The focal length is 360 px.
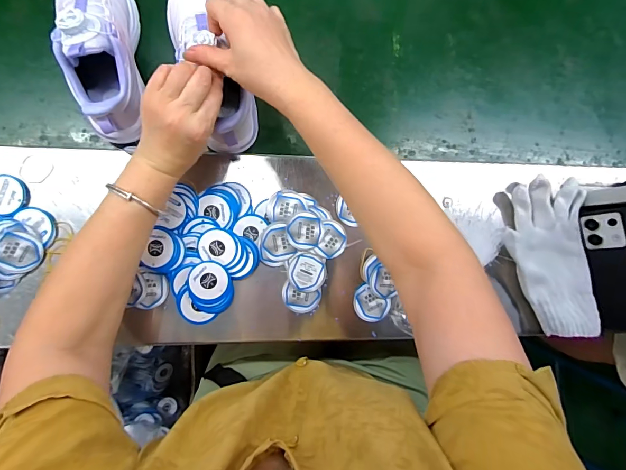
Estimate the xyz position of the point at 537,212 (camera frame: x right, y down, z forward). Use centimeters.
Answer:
(30.2, -3.1, 49.7)

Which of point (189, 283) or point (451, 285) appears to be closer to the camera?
point (451, 285)

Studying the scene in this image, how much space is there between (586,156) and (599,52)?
16.2cm

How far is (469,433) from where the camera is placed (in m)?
0.222

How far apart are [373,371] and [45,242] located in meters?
0.471

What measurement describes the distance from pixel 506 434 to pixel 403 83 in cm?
44.7

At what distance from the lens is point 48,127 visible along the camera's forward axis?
1.453ft

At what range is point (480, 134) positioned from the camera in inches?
20.78

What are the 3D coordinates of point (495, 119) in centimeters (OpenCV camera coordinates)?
(26.4, -16.8, 53.1)

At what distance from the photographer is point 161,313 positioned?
0.511 meters

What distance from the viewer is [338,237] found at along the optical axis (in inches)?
18.20

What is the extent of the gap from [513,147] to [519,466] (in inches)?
17.93

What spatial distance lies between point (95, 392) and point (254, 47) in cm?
32.2

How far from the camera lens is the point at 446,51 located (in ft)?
1.721

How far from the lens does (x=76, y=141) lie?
445mm

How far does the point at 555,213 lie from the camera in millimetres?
493

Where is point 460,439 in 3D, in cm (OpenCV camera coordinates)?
(8.9, 12.4, 22.4)

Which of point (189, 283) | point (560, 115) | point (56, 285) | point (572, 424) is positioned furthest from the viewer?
point (572, 424)

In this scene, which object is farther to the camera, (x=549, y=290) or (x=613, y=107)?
(x=613, y=107)

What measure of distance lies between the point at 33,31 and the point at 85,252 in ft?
1.050

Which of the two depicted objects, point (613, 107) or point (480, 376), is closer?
point (480, 376)

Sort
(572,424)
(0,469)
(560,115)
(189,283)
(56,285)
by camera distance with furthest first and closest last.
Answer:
(572,424)
(560,115)
(189,283)
(56,285)
(0,469)

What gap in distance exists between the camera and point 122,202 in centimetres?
35.2
